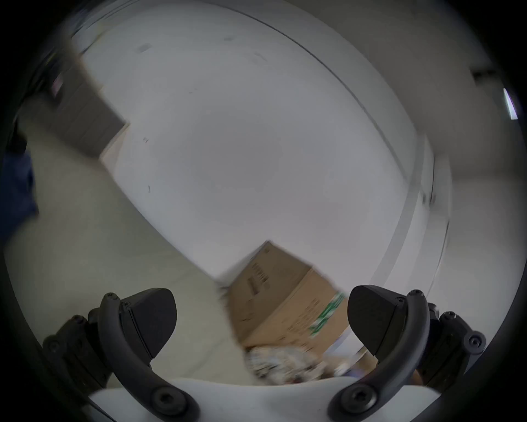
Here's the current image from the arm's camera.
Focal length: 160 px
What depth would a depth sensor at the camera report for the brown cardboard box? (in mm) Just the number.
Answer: 601
